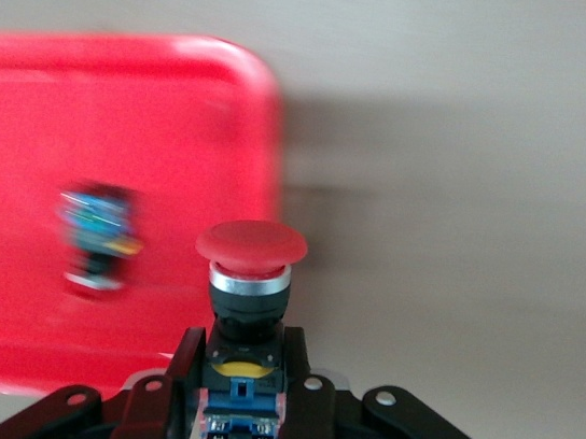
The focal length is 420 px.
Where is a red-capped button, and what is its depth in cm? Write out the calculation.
Location: (250, 248)
Endpoints: (196, 248), (306, 248)
Size in pixels = 306 - 196 = 110 px
Actual size ≈ 3.8 cm
Distance = focal length × actual size / size in pixels = 420 × 3.8 / 110 = 14.5 cm
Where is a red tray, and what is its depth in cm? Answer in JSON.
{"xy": [169, 118], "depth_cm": 27.3}
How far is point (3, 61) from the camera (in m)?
0.263
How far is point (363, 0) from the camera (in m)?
0.239
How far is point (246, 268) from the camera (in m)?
0.134
